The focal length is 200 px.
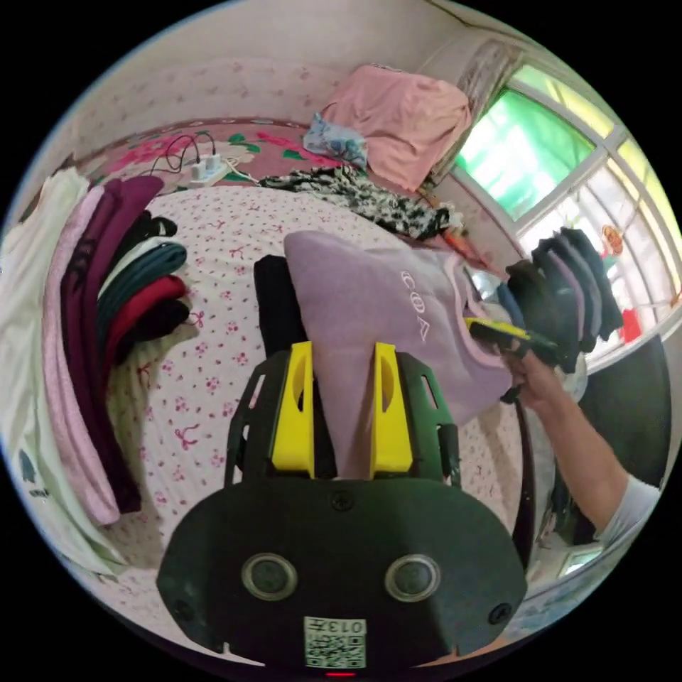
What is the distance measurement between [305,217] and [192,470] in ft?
1.534

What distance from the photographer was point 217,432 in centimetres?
18.5

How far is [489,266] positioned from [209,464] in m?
1.373

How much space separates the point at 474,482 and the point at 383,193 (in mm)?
1002

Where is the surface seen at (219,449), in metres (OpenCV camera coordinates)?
(-0.137, 0.117, 0.179)

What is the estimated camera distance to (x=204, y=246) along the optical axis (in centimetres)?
25.8

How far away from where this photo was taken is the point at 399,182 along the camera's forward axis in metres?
0.953

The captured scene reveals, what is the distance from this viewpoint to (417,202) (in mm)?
794

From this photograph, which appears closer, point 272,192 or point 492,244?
point 272,192

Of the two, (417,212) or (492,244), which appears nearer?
(417,212)

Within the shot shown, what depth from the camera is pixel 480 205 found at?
0.859 metres

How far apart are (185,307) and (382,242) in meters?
0.416

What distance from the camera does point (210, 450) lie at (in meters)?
0.173

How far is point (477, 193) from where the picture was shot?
857mm

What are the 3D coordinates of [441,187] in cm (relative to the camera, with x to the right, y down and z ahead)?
(68.8, -109.3, 103.1)

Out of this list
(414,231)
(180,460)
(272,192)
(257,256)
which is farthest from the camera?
(414,231)

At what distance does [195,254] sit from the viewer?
9.74 inches

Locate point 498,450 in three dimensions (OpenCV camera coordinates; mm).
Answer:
(366, 249, 343)

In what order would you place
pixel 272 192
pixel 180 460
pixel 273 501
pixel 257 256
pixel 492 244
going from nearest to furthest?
1. pixel 273 501
2. pixel 180 460
3. pixel 257 256
4. pixel 272 192
5. pixel 492 244

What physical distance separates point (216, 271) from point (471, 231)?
4.370 feet

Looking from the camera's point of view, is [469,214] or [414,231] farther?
[469,214]

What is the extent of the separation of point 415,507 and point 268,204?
0.491 m

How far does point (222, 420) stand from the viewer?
192 mm
